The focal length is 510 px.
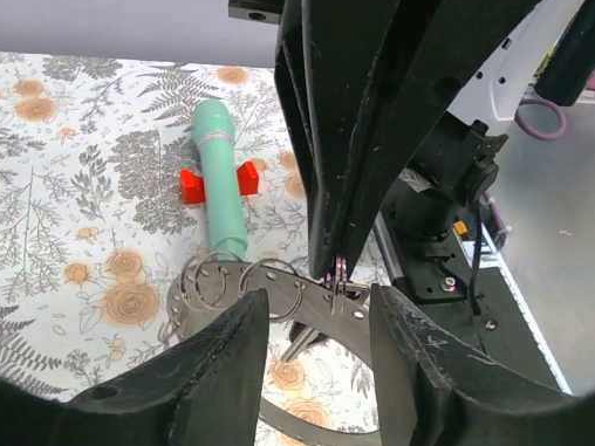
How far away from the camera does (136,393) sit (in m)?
0.069

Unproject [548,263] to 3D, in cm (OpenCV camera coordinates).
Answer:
(27.3, 4.5, 53.1)

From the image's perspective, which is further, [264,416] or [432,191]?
[432,191]

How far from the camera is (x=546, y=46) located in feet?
1.208

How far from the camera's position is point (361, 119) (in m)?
0.133

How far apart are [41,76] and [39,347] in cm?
36.0

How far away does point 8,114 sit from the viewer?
554 millimetres

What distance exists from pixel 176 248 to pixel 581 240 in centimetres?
45.2

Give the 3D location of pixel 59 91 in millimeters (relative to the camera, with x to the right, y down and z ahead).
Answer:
(-272, -150, 592)

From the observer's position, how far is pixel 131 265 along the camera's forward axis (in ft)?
1.472

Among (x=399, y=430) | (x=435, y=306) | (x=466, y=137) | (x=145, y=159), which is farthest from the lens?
(x=145, y=159)

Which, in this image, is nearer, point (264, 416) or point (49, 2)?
point (264, 416)

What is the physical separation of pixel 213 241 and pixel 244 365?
34.4cm

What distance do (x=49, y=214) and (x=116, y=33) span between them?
0.300m

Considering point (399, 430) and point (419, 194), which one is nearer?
point (399, 430)

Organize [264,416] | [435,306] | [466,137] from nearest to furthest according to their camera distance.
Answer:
[264,416]
[466,137]
[435,306]

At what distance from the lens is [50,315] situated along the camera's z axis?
0.405m

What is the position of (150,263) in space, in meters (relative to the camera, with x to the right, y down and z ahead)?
(-0.130, 0.037, 0.453)

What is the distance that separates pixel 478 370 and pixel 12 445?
68 millimetres

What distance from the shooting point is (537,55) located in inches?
14.58

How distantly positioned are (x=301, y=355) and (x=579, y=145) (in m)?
0.541

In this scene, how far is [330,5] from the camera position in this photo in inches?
4.12

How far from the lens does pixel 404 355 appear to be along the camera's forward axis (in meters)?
0.090
